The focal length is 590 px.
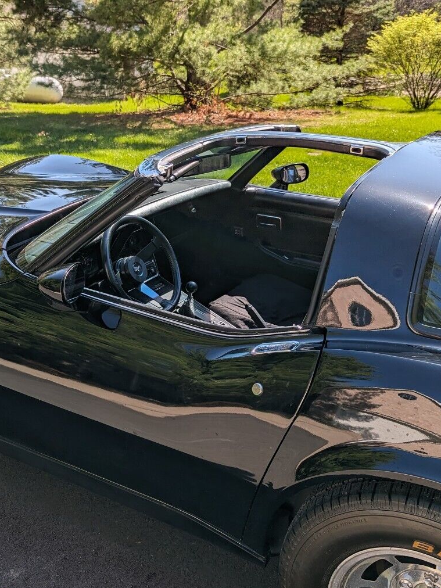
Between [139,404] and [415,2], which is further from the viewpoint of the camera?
[415,2]

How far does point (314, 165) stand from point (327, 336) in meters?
5.98

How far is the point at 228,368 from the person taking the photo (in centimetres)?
172

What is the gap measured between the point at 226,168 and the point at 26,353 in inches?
46.5

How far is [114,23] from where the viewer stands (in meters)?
11.0

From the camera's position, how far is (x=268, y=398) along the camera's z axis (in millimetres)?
1619

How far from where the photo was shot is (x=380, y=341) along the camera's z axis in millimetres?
1525

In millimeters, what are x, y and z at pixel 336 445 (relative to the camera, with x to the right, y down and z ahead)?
(296, 385, 1508)

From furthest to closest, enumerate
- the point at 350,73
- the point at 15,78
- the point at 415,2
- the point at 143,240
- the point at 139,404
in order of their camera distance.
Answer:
the point at 415,2
the point at 15,78
the point at 350,73
the point at 143,240
the point at 139,404

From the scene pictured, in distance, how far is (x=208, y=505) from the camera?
5.98 ft

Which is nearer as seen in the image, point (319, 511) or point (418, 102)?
point (319, 511)

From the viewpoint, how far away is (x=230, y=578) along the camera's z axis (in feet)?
7.19

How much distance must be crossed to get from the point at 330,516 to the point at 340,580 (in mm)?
217

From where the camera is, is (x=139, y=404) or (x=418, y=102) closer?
(x=139, y=404)

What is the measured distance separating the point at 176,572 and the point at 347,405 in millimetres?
1128

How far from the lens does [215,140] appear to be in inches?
87.9

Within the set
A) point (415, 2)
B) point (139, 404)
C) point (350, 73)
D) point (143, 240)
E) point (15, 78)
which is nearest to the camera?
point (139, 404)

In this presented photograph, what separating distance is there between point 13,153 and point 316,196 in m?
7.75

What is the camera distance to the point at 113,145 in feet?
33.0

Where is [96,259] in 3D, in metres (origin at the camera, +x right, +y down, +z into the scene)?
(-0.46, -0.13, 2.18)

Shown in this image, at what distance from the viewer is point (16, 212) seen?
3.03 m

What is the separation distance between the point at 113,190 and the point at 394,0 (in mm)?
17826

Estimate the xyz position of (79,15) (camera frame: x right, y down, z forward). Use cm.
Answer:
(-294, -582, 1229)
